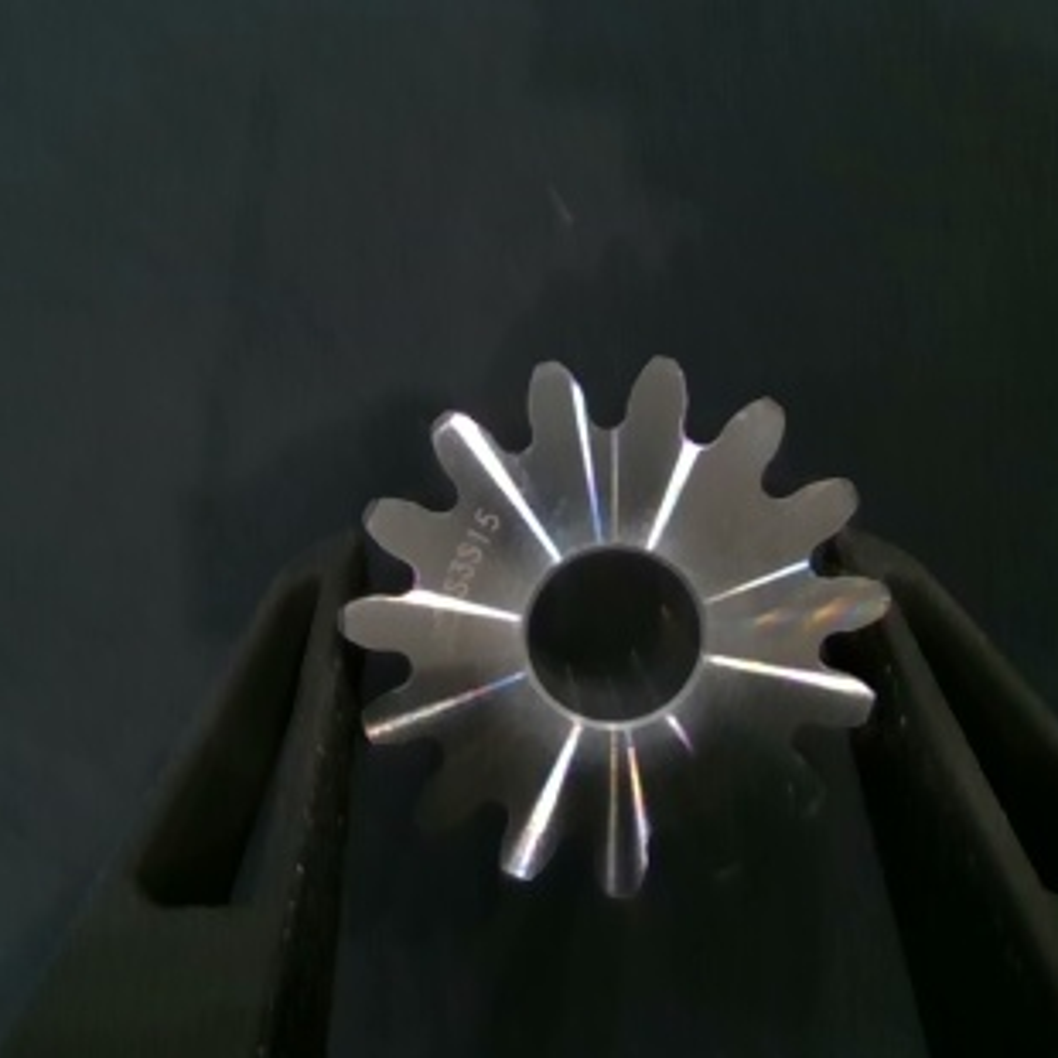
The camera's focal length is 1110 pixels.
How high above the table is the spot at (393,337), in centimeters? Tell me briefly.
It's 0.0 cm up.
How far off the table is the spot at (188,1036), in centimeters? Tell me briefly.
It's 11.2 cm up.
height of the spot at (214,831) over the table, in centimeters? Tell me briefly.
Its height is 9.4 cm.
